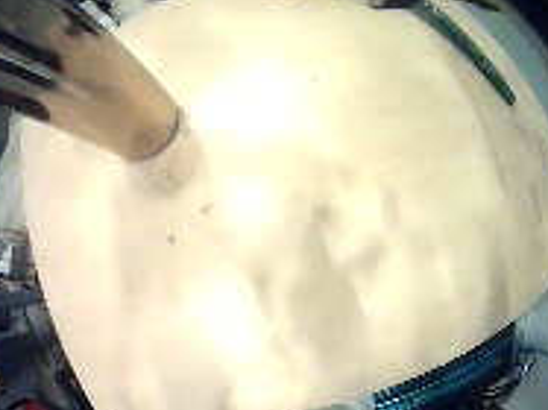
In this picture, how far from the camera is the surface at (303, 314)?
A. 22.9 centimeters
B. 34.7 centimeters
A.
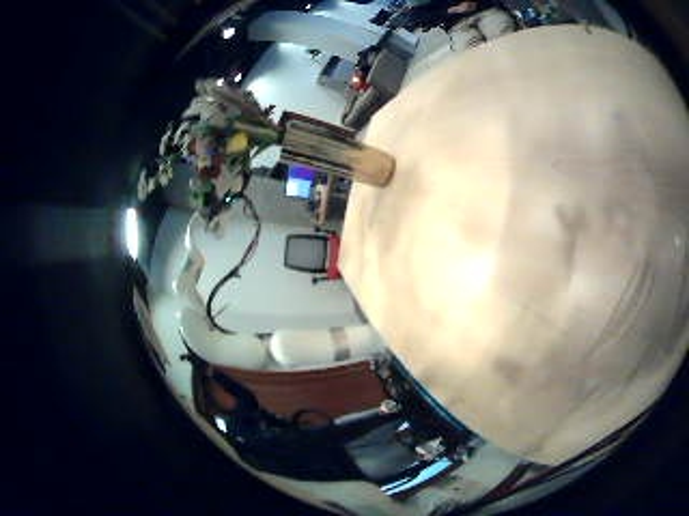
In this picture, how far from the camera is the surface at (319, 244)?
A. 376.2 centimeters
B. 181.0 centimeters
B.
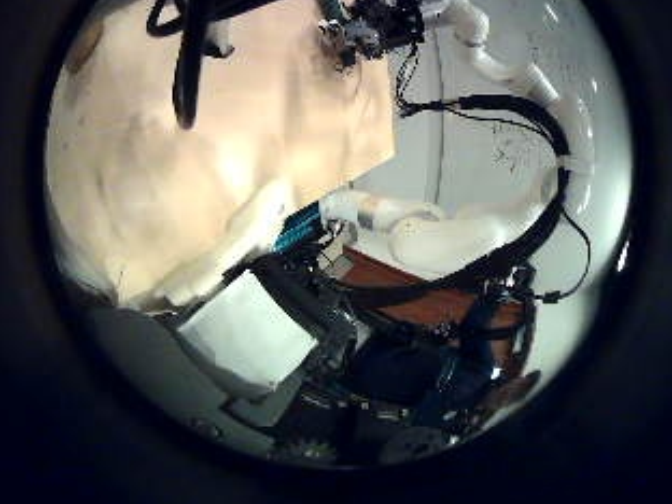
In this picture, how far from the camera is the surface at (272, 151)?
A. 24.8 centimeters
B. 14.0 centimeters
A.
